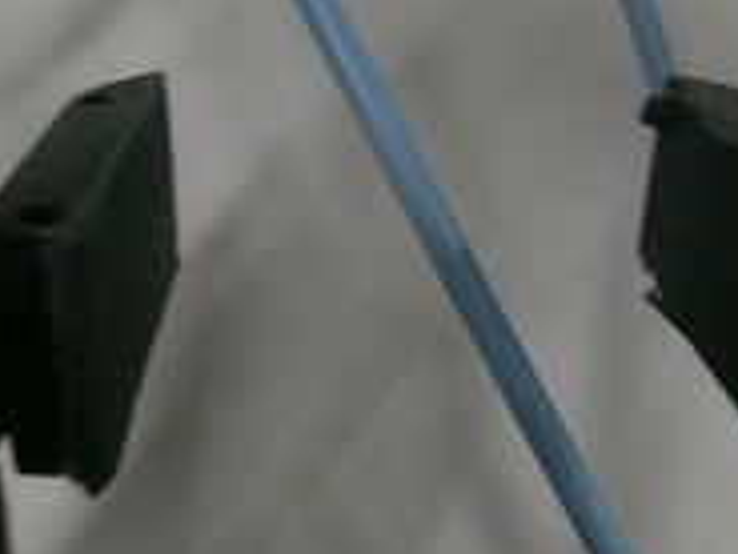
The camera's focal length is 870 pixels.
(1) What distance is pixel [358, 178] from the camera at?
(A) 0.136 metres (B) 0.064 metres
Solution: A
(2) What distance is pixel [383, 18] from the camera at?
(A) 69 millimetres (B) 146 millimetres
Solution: B
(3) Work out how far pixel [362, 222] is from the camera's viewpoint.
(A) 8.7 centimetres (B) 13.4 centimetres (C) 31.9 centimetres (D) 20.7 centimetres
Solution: B
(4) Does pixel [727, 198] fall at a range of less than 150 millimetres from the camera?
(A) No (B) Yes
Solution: B
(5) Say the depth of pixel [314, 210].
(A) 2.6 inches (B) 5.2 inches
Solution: B
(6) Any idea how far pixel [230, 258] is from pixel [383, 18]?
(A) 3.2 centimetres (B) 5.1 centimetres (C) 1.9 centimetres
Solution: B
